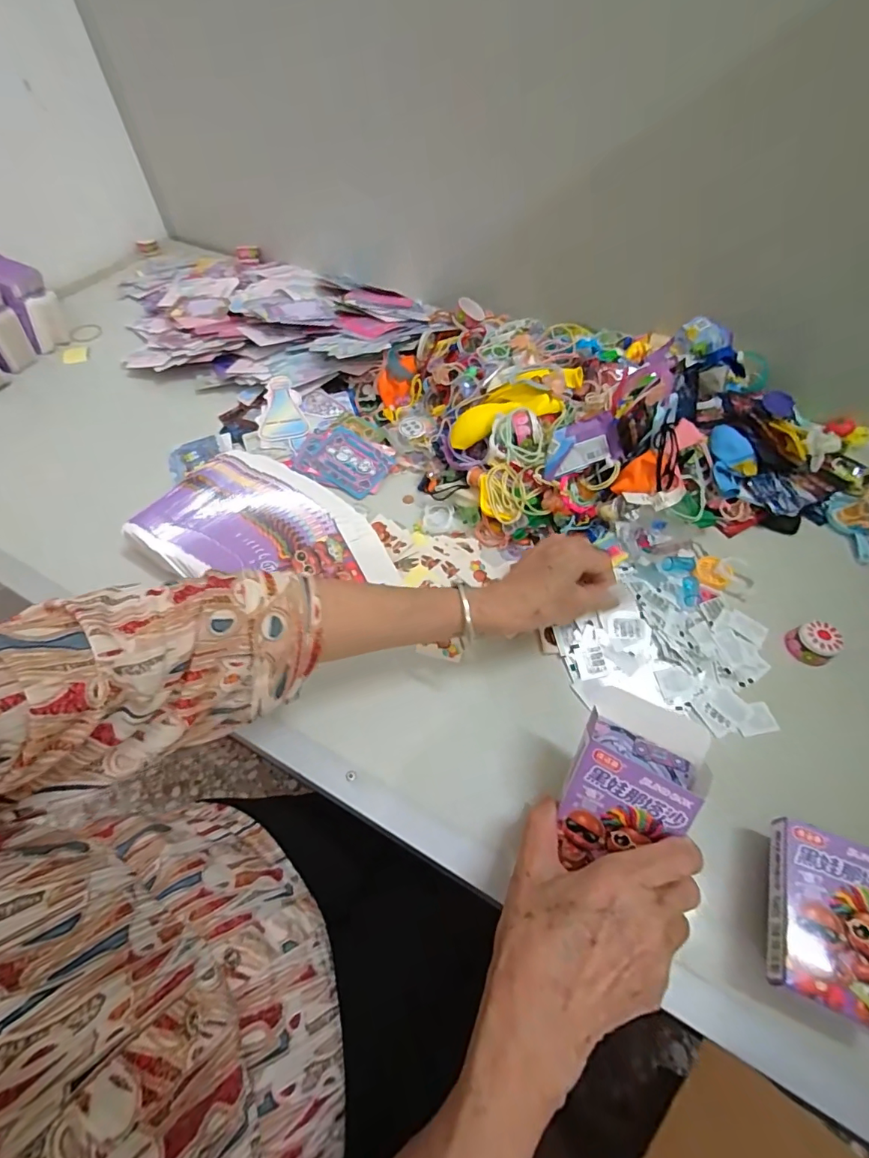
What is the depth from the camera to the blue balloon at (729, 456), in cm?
49.6
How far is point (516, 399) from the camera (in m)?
0.468
